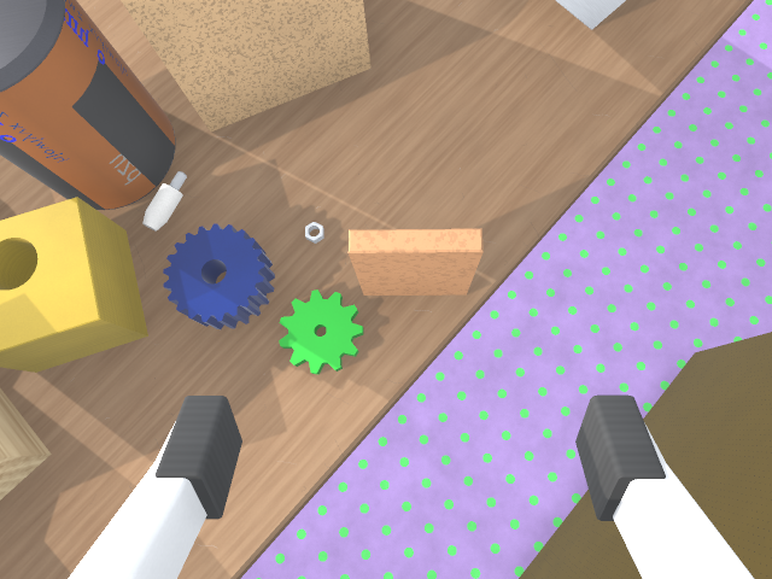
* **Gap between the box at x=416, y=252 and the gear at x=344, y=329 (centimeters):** 0.8
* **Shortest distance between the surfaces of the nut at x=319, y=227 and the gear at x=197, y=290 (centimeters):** 2.3
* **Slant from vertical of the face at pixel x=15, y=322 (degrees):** 90
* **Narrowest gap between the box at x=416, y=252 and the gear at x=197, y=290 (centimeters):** 4.9
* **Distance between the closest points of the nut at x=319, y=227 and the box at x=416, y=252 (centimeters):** 3.2
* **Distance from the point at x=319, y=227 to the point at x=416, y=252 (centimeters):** 9.3
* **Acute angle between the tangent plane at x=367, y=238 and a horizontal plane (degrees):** 0
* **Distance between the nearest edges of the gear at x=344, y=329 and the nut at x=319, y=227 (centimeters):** 2.8
